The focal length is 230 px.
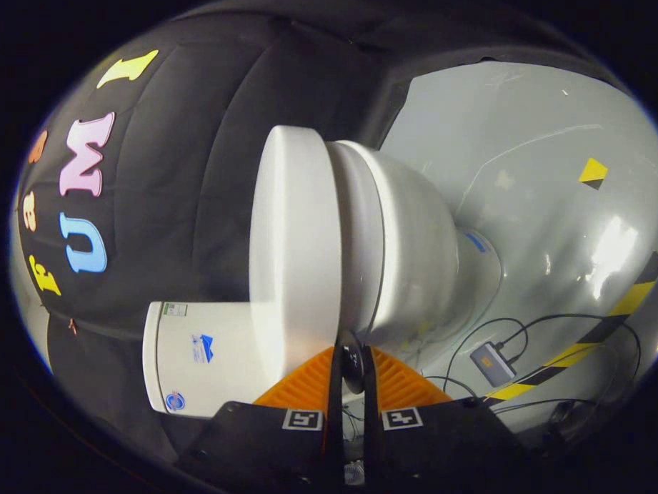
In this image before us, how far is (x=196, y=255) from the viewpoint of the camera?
0.837m

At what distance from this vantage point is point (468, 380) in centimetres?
34.8

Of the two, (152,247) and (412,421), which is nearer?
(412,421)

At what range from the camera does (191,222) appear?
747mm

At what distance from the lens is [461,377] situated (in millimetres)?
367

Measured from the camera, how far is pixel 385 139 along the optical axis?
2.501 feet

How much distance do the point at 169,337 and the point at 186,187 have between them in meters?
0.545

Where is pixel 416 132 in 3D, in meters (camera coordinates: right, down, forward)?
(0.260, -0.413, 0.612)

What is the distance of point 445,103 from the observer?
1.604 feet

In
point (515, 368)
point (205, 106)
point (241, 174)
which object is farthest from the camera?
point (241, 174)

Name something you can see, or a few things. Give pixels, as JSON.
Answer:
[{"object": "small yellow-and-black diamond marker", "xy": [593, 173]}, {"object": "pale grey glossy floor", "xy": [554, 223]}]

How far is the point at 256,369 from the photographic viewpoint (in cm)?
40.2

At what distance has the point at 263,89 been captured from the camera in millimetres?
556

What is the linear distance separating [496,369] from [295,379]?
0.437 metres

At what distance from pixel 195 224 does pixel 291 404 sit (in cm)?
85.0

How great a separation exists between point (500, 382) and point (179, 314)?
708mm

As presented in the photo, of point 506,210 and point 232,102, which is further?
point 232,102

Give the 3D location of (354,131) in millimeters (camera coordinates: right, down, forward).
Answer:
(84, -494, 774)
